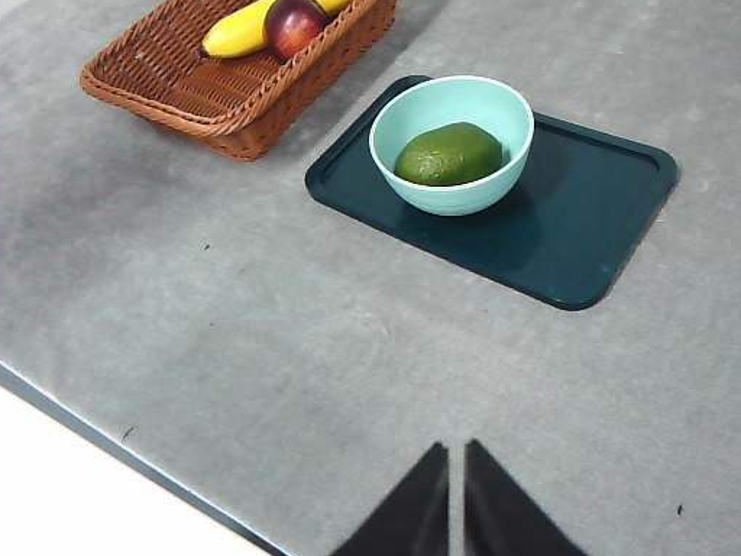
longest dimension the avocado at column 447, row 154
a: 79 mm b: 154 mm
a
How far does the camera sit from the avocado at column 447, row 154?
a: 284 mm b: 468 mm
b
